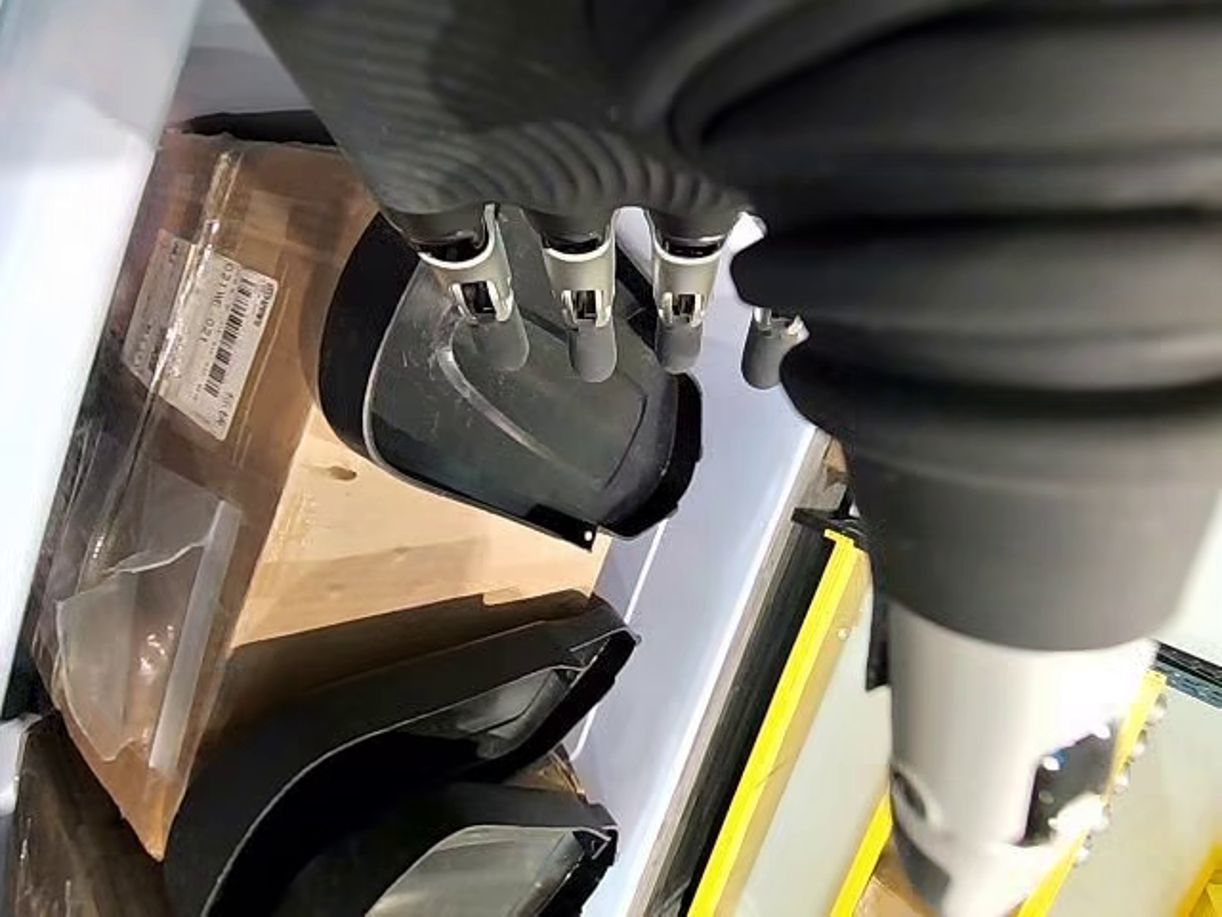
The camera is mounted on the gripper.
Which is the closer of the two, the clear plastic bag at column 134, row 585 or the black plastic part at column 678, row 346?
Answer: The black plastic part.
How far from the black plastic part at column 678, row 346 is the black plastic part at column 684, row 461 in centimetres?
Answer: 28.9 cm.
